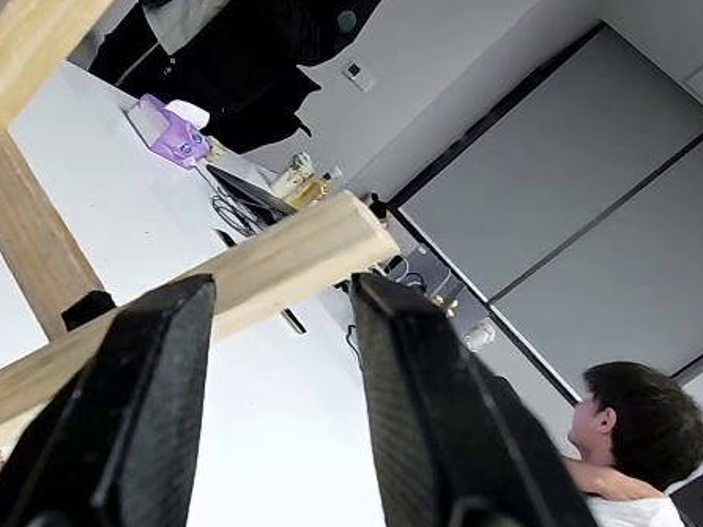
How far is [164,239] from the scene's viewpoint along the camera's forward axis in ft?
1.724

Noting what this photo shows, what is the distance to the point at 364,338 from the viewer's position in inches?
3.49

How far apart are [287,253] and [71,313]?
3.14 inches

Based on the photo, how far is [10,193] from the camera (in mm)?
157

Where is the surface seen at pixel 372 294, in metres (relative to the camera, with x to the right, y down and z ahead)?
(0.004, 0.005, 0.083)

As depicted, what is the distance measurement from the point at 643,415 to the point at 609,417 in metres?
0.056

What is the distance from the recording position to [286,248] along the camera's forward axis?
0.115 metres

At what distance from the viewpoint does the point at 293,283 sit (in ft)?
0.377

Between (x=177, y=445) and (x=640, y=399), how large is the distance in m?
1.079

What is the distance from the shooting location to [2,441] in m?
0.143

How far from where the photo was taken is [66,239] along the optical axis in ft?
0.501

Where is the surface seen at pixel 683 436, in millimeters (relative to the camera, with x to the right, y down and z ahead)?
(599, 313, 940)

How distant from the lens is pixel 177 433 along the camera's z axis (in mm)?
70

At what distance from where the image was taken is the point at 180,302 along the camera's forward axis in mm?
77

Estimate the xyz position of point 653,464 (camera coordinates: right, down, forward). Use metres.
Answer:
(0.549, 0.368, 0.943)

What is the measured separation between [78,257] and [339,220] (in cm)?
9.5
